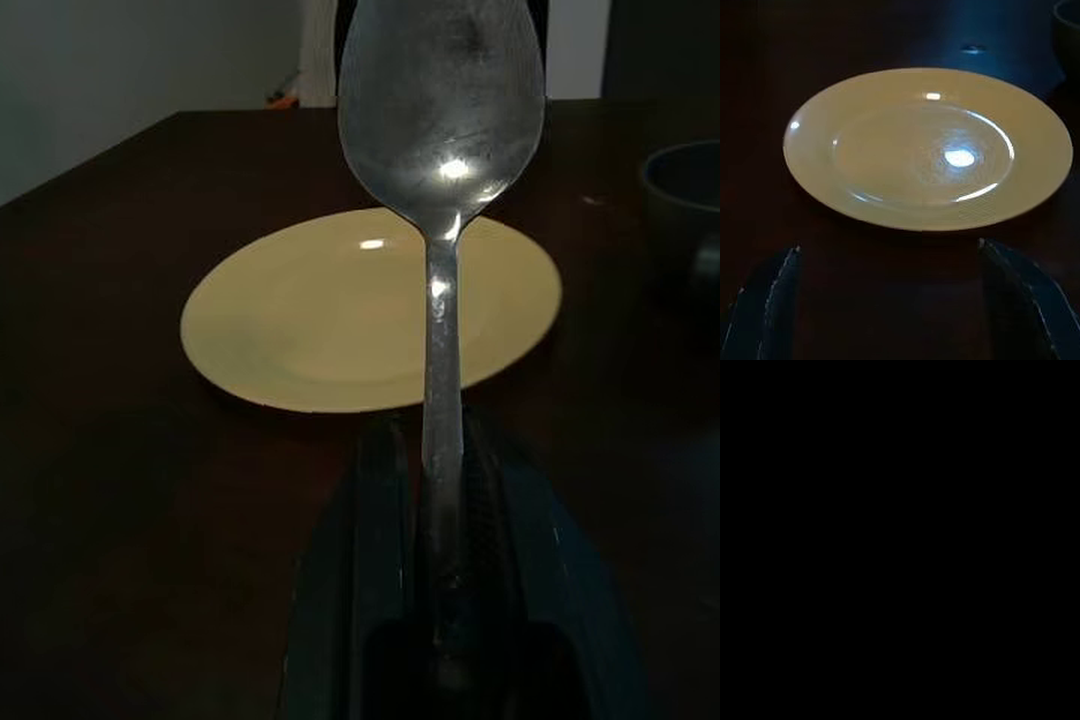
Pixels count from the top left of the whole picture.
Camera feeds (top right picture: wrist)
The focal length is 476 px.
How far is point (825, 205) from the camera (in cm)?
30.0
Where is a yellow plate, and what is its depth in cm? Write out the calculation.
Location: (925, 147)
Opposite edges: (784, 149), (1072, 149)
Apparent size = 1072 − 784 = 288 px
Actual size ≈ 20.3 cm
Distance from the camera = focal length × actual size / apparent size = 476 × 20.3 / 288 = 33.6 cm
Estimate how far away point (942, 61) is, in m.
0.481
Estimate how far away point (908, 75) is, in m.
0.415
